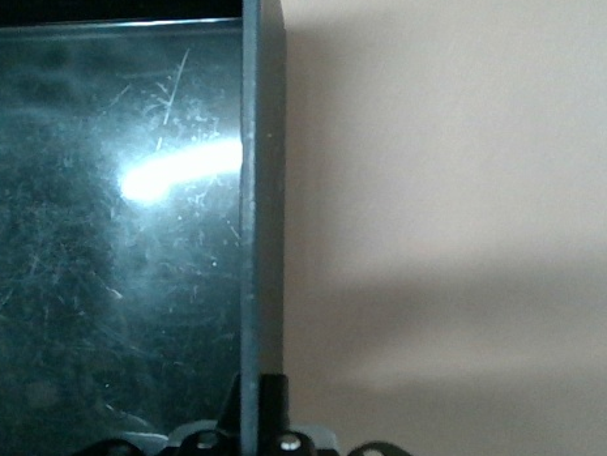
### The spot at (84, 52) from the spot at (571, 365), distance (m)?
0.247 meters

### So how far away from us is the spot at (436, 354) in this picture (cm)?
21.6 centimeters

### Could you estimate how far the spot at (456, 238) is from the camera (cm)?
21.5 centimeters

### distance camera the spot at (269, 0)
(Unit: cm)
13.3 centimeters

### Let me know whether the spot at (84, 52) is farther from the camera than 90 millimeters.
Yes

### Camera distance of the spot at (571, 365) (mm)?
210 millimeters

